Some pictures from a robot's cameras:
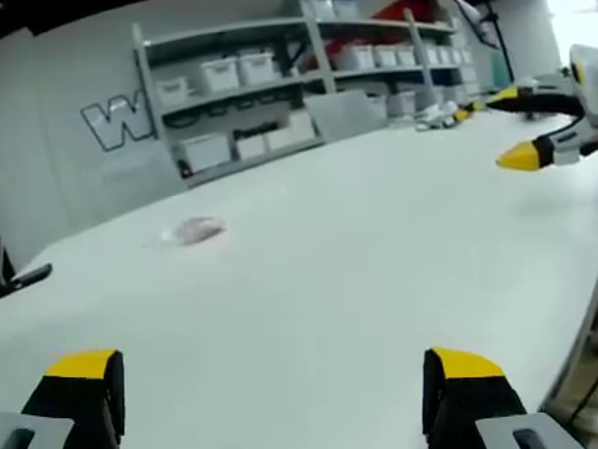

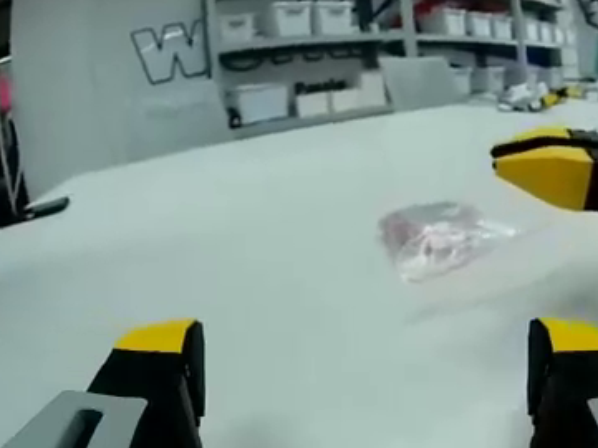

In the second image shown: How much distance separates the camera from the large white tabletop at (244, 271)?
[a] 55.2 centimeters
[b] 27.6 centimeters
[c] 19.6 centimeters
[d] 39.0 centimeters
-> b
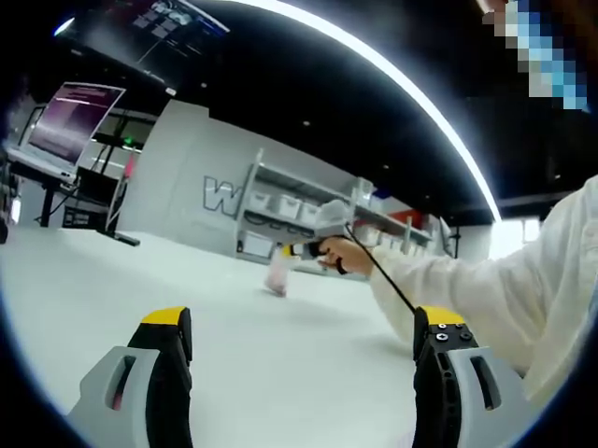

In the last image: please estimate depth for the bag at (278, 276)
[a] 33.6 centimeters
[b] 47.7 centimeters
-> b
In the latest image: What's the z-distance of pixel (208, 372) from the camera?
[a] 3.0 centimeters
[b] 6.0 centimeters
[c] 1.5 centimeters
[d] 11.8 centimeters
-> d
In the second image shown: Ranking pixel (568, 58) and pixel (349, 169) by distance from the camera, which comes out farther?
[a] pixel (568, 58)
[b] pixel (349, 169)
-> a
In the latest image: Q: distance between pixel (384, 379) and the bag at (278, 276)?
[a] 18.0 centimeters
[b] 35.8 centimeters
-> b
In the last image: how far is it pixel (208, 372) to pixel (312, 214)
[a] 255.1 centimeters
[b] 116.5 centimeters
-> a
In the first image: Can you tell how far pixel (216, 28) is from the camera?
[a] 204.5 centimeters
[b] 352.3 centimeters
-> a
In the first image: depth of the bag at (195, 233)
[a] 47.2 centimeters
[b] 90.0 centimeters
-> a
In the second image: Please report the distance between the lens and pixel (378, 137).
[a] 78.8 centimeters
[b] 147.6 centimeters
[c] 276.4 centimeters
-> a
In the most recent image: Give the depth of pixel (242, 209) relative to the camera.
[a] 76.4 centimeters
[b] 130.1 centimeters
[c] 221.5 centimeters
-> c
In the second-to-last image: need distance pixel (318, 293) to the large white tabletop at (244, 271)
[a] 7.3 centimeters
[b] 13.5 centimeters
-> a
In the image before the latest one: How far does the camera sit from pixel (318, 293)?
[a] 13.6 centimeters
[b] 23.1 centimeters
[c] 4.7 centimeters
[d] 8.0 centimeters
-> b
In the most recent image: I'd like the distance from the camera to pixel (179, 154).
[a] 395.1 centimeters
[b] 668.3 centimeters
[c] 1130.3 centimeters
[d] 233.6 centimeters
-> d
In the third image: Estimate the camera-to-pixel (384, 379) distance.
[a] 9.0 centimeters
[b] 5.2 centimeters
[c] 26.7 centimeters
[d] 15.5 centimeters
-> d
